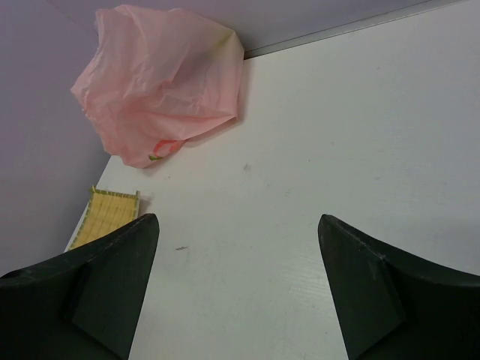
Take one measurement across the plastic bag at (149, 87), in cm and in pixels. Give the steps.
True size ≈ 28.9 cm
Opposite edges: (77, 79), (237, 97)
Apparent size = √((237 - 77)² + (97 - 79)²) = 161 px
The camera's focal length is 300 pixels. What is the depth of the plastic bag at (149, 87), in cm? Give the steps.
Depth = focal length · true size / apparent size = 300 · 28.9 / 161 = 53.9 cm
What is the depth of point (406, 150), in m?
0.344
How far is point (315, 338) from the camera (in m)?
0.309
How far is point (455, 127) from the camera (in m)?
0.322
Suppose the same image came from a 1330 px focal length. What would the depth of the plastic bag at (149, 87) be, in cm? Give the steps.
Depth = focal length · true size / apparent size = 1330 · 28.9 / 161 = 238.7 cm
